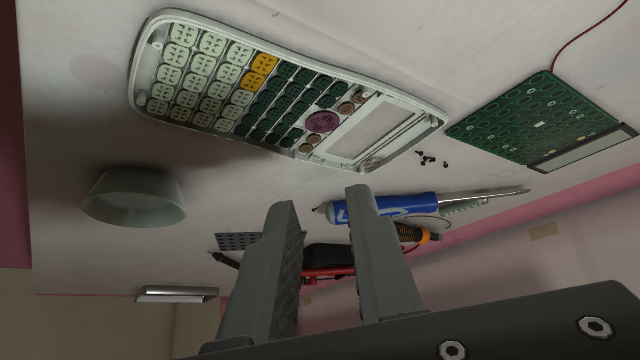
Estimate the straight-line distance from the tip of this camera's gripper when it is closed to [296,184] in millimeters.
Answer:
122

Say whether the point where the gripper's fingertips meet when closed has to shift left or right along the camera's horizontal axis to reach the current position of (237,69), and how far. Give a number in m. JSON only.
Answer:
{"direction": "left", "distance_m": 0.037}

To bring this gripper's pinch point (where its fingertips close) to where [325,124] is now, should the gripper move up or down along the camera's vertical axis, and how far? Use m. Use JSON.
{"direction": "up", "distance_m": 0.045}

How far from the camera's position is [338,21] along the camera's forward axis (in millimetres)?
142

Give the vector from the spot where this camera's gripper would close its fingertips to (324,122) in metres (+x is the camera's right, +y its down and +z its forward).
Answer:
(0.001, -0.046, 0.043)

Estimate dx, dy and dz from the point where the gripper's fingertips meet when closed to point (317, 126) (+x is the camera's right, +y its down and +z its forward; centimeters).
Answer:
(-0.3, -4.4, 4.7)

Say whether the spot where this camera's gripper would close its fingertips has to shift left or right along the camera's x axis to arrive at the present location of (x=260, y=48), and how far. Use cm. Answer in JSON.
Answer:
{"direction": "left", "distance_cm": 2.5}

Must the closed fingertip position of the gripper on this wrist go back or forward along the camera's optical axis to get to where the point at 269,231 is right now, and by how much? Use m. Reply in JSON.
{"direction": "back", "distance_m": 0.024}

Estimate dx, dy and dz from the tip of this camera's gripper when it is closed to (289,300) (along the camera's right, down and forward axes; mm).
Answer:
(-11, 22, -46)

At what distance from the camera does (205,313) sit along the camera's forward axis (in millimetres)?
1305

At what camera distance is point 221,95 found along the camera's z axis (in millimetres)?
169

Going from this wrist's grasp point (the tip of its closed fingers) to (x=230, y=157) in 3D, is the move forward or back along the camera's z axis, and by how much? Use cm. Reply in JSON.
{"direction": "forward", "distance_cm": 7.7}

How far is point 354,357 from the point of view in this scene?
0.188ft

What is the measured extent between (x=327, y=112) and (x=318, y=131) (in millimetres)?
18

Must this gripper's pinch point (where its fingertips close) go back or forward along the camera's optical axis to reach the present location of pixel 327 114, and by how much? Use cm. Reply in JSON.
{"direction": "forward", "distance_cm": 3.7}

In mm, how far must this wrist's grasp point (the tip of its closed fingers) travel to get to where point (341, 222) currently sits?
149

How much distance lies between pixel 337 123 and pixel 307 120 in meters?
0.017

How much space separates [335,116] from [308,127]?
0.056ft

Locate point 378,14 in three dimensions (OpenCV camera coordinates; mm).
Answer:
(23, -65, 140)

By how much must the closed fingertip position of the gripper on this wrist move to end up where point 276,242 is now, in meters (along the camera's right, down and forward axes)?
(-0.016, 0.007, -0.032)
